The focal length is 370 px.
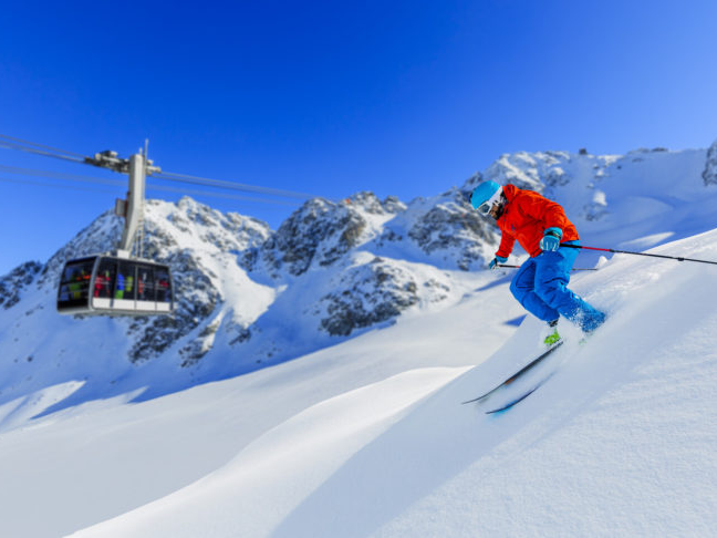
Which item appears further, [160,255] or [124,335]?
[160,255]

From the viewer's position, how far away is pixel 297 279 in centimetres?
5131

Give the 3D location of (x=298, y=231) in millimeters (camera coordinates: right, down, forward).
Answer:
(-9451, -5839, 58543)

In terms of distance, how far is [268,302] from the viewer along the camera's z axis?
4634cm

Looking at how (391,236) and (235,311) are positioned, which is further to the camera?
(391,236)

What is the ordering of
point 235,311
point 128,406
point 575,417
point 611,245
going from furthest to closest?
point 235,311 → point 611,245 → point 128,406 → point 575,417

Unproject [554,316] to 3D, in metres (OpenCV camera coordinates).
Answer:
(1.83, 0.44, 3.45)

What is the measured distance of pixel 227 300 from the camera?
154 ft

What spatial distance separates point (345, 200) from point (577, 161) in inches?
1922

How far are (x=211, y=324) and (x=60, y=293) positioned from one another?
3184 cm

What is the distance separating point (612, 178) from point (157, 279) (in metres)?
70.7

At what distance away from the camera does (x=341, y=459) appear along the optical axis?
3.22 metres

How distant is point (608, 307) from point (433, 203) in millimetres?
57812

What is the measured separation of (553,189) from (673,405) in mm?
72224

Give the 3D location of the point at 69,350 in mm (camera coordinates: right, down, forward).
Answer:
(-32383, 9101, 41984)

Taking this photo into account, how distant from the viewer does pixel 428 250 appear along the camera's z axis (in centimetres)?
4812

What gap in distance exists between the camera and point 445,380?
254 inches

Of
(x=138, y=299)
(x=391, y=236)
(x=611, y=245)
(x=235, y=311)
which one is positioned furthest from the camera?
(x=391, y=236)

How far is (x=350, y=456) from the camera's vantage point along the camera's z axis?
322 cm

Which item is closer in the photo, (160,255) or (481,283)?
(481,283)

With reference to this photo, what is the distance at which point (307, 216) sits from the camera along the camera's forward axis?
59.5 metres

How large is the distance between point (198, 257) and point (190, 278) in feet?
14.2

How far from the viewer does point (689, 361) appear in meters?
1.99
